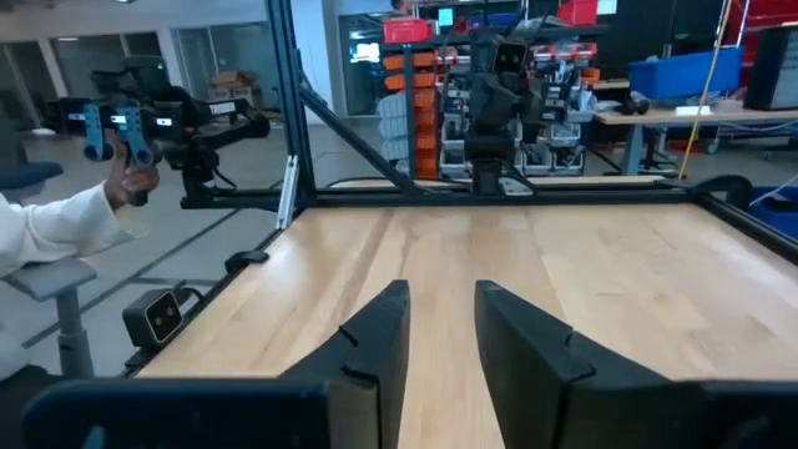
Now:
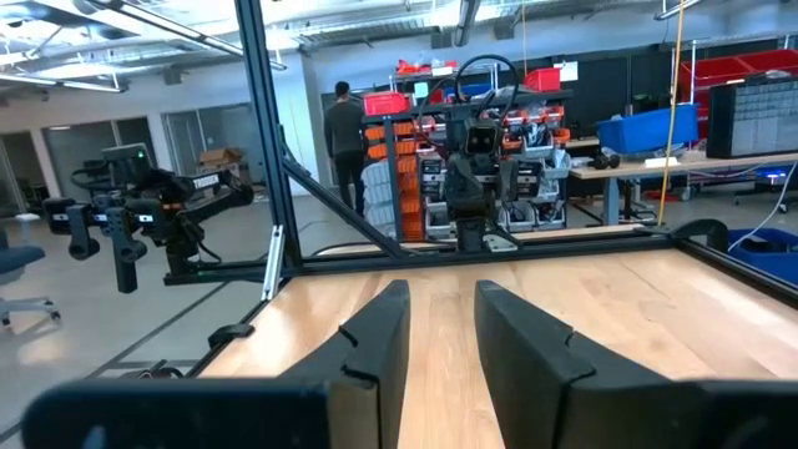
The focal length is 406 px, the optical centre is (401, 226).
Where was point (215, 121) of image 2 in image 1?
[227, 40]
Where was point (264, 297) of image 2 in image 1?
[279, 226]
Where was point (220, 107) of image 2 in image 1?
[232, 25]
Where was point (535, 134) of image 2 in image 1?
[562, 72]
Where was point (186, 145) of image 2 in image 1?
[197, 65]
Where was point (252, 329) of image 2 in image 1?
[267, 257]
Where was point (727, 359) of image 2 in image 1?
[728, 315]
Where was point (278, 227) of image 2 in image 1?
[293, 157]
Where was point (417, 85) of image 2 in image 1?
[441, 11]
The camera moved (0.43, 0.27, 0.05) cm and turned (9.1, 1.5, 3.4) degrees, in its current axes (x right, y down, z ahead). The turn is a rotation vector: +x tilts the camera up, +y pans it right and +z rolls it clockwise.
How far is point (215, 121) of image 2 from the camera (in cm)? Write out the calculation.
Match in image 1: (227, 40)
Lens distortion: small
Corrected for the turn = (227, 40) rotated by (-9.1, -1.5, -3.4) degrees = (216, 122)
Shift in x = 216 - 215 = 1 px, too small to triangulate
Estimated depth ~ 506.5 cm
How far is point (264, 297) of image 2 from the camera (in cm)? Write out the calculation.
Match in image 1: (279, 226)
Lens distortion: small
Corrected for the turn = (279, 226) rotated by (-9.1, -1.5, -3.4) degrees = (268, 299)
Shift in x = 268 - 264 = 4 px, too small to triangulate
Estimated depth ~ 69.0 cm
